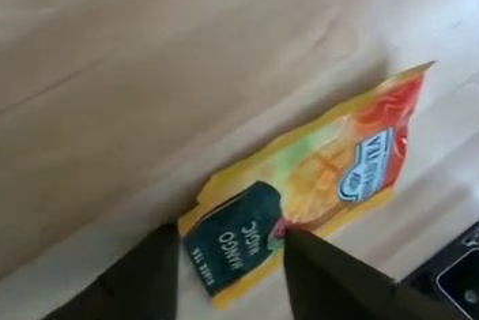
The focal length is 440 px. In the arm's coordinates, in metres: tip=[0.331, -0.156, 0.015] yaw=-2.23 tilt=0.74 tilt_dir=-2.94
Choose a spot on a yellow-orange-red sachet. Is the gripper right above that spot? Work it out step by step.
Yellow-orange-red sachet: pixel (313, 180)
Spot straight below the gripper: (225, 233)
Offset right in the picture ≈ 0.027 m
Offset up in the picture ≈ 0.006 m
Picture right, in the arm's axes = (cos(yaw), sin(yaw)) = (cos(-2.23), sin(-2.23)) = (-0.612, -0.790)
Picture up, in the arm's axes = (-sin(yaw), cos(yaw)) = (0.790, -0.612)
Move = offset right × picture right + offset up × picture up = 0.027 × (-0.612, -0.790) + 0.006 × (0.790, -0.612) = (-0.012, -0.025) m
New position = tip + move = (0.331, -0.156) + (-0.012, -0.025) = (0.319, -0.181) m
Distance to move = √((-0.012)² + (-0.025)²) = 0.028 m
Lined up (within 0.02 m)? 0.028 ≥ 0.02, so no
